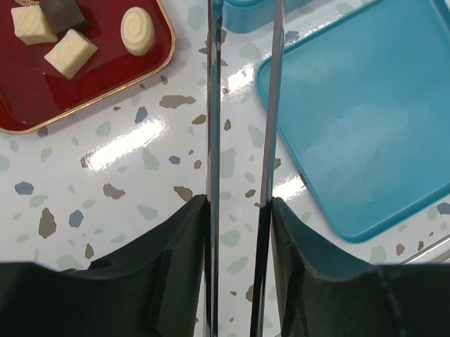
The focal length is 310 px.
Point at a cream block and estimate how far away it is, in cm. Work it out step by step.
Location: (73, 51)
Edge pixels: (56, 68), (85, 37)
Span in the image = √((85 - 56)² + (68 - 37)²) = 42 px
Physical span ≈ 3.4 cm
Distance = focal length · physical span / span in the image = 310 · 3.4 / 42 = 25.1 cm
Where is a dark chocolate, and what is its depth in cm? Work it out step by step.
Location: (63, 13)
Edge pixels: (48, 22), (79, 7)
Span in the image = √((79 - 48)² + (22 - 7)²) = 34 px
Physical span ≈ 2.7 cm
Distance = focal length · physical span / span in the image = 310 · 2.7 / 34 = 24.6 cm
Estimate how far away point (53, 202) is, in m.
0.265
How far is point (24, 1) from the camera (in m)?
0.254
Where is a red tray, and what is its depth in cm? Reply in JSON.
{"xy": [37, 95], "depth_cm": 25.9}
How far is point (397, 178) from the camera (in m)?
0.281
